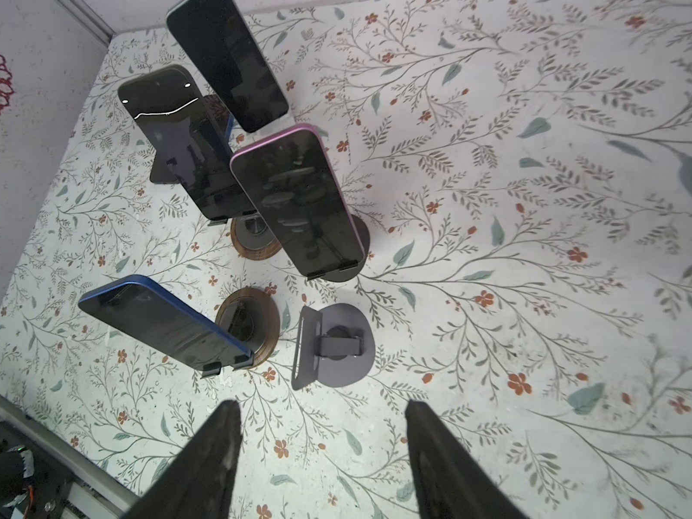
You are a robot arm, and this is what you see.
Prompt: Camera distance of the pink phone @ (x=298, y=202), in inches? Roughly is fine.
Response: About 9 in

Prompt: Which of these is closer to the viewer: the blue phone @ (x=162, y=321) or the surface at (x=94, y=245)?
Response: The blue phone @ (x=162, y=321)

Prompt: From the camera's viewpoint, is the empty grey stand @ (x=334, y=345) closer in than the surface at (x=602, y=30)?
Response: Yes

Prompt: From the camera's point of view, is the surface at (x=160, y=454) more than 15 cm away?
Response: Yes

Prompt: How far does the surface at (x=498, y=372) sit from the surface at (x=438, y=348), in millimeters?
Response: About 55 mm

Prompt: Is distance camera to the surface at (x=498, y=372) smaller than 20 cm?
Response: No

